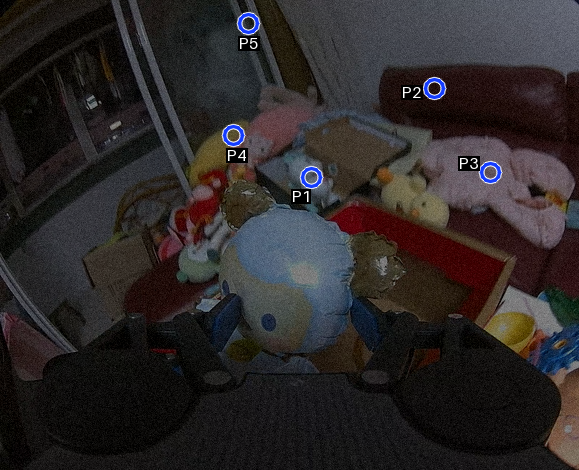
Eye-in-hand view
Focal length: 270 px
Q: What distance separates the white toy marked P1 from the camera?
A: around 86.5 centimetres
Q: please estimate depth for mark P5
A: around 129.4 centimetres
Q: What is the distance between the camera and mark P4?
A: around 116.9 centimetres
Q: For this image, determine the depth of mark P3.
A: around 69.5 centimetres
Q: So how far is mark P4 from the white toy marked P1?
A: around 53.1 centimetres
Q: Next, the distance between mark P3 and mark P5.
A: around 157.1 centimetres
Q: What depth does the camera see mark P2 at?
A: around 94.0 centimetres
